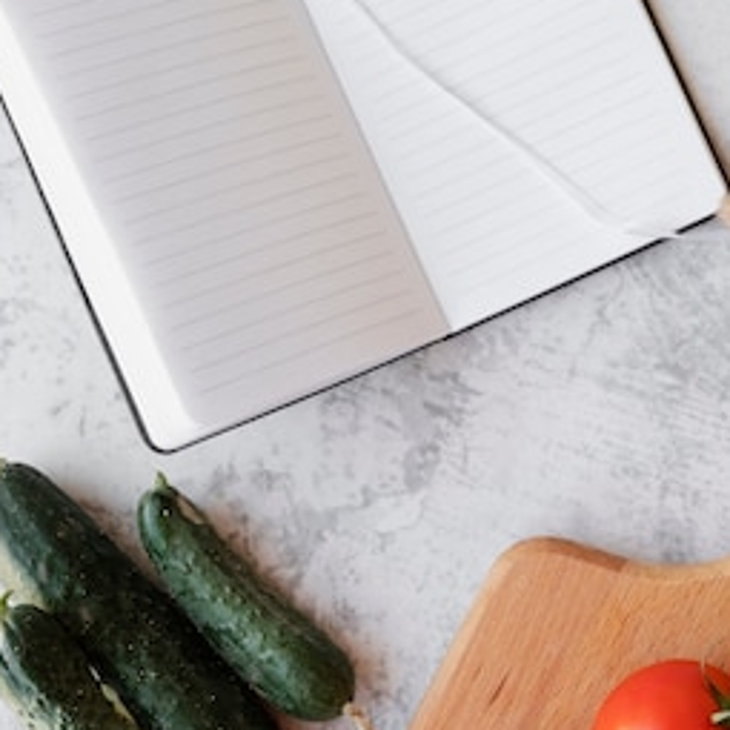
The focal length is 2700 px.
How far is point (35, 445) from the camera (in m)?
0.838
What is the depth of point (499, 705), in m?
0.820
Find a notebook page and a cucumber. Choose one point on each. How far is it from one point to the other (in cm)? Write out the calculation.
Notebook page: pixel (493, 50), depth ≈ 81.7 cm
Cucumber: pixel (241, 611), depth ≈ 80.6 cm
Offset across the image ≈ 18.5 cm
Depth offset = 81.7 − 80.6 = 1.1 cm
Straight-line distance = √(offset across the image² + depth offset²) = √(18.5² + 1.1²) = 18.5 cm
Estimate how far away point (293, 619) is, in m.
0.821
